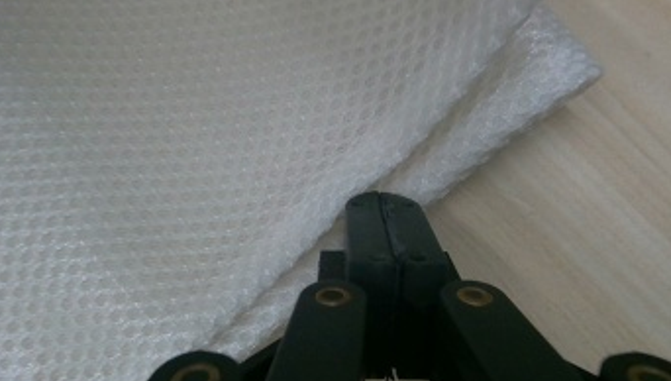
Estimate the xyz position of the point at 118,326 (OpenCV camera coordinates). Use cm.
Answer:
(-6.8, 4.3, 13.3)

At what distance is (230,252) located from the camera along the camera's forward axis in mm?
125

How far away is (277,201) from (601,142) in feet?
0.320

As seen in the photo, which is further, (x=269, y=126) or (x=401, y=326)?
(x=269, y=126)

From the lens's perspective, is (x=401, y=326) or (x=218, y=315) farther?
(x=218, y=315)

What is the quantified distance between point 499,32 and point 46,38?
14.5 centimetres

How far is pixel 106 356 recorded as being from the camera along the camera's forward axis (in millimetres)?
131

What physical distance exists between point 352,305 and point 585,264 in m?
0.085

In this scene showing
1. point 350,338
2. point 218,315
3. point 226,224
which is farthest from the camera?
point 226,224

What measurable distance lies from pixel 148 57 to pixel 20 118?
4.8cm

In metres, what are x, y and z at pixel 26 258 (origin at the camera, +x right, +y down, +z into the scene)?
(-0.101, 0.022, 0.138)

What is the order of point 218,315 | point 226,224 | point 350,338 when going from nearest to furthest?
point 350,338, point 218,315, point 226,224

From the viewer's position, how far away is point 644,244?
118 mm

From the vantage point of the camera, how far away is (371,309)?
0.078 metres

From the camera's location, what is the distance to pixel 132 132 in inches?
5.72

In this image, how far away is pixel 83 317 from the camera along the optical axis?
135 millimetres

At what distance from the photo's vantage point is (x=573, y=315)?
119mm

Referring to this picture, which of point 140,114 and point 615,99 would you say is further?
point 140,114

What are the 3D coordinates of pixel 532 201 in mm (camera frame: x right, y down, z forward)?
(59, 3, 125)

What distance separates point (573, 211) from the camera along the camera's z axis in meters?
0.123

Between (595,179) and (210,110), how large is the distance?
0.123 m

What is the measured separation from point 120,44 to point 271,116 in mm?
57

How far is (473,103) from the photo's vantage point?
0.111m
